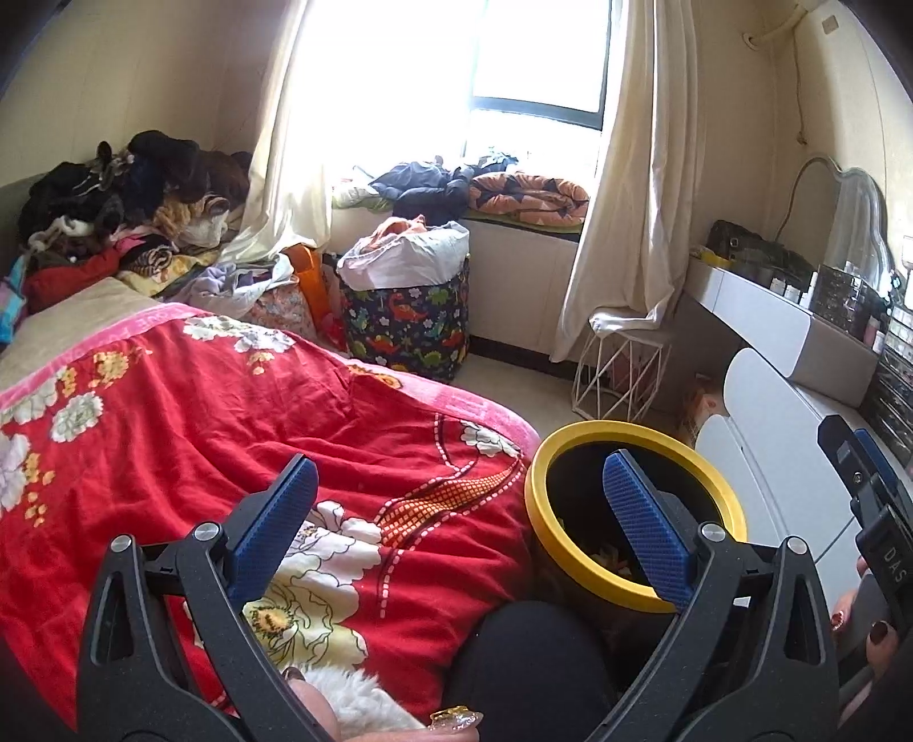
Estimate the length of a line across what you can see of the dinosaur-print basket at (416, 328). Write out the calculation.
Physical size: about 50.3 cm
Edge pixels: (347, 338), (467, 318)
Size in pixels = sqrt((467 - 347)^2 + (338 - 318)^2) = 122 px
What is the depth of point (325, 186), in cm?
152.8
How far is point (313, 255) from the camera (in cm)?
162.2
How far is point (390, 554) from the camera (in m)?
0.23
